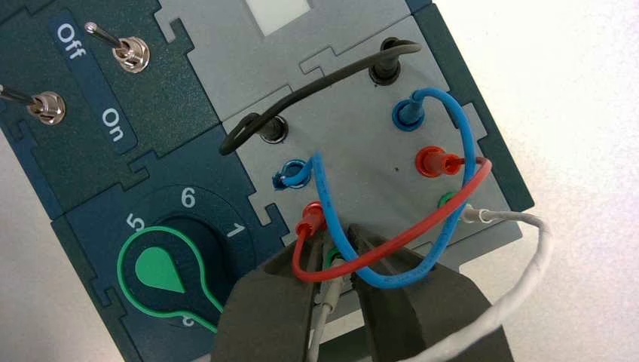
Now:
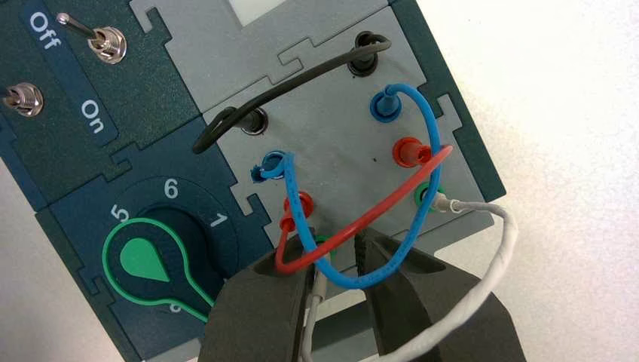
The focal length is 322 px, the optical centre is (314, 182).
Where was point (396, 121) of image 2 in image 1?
[419, 130]
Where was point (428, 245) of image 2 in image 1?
[450, 259]
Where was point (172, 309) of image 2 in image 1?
[185, 323]
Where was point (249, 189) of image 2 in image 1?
[268, 199]
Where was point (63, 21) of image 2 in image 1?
[90, 30]
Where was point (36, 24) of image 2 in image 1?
[63, 35]
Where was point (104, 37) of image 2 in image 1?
[128, 46]
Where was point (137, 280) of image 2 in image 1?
[151, 291]
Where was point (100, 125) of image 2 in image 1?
[120, 133]
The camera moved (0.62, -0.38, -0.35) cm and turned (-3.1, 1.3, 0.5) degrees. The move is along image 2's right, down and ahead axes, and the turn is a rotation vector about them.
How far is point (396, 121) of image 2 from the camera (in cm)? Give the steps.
Same point in image 1: (419, 130)
Lens distortion: small
Corrected for the turn = (419, 130) rotated by (3.1, -1.3, -0.5) degrees = (411, 111)
Disparity in x = 411 - 396 = 15 px
Pixels from centre = 411 - 314 = 97 px
Depth = (focal length * move right - pixels from centre * move ahead) / disparity = (322 * 0.62 - 97 * (-0.35)) / 15 = (199.64 - (-33.95)) / 15 = 233.59 / 15 = 15.6 cm
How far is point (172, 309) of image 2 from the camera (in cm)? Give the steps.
Same point in image 1: (185, 323)
Lens distortion: small
Corrected for the turn = (185, 323) rotated by (3.1, -1.3, -0.5) degrees = (181, 305)
Disparity in x = 181 - 172 = 9 px, too small to triangulate
Depth by eye ~ 17.1 cm
